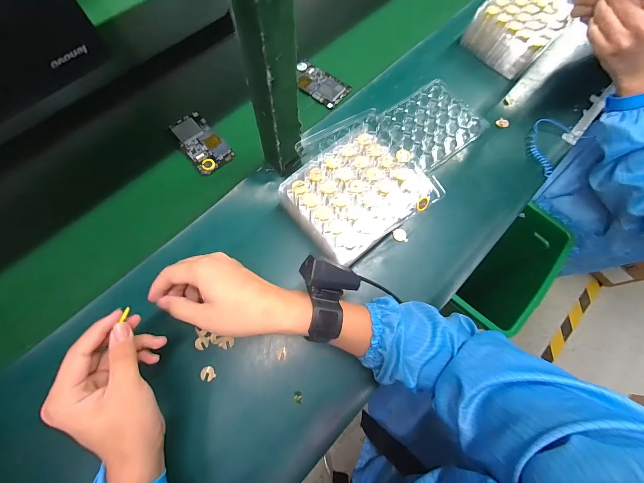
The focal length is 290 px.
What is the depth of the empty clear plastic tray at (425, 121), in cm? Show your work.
Endpoints: (391, 145), (456, 97)
True span ≈ 14.9 cm
Span in the image = √((456 - 391)² + (145 - 97)²) = 81 px
Distance from the camera = focal length × true span / span in the image = 290 × 14.9 / 81 = 53.3 cm
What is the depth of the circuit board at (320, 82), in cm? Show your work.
Endpoints: (297, 64), (347, 95)
True span ≈ 11.5 cm
Span in the image = √((347 - 297)² + (95 - 64)²) = 59 px
Distance from the camera = focal length × true span / span in the image = 290 × 11.5 / 59 = 56.5 cm
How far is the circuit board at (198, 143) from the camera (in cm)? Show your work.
Endpoints: (181, 118), (220, 167)
True span ≈ 11.1 cm
Span in the image = √((220 - 181)² + (167 - 118)²) = 63 px
Distance from the camera = focal length × true span / span in the image = 290 × 11.1 / 63 = 51.1 cm
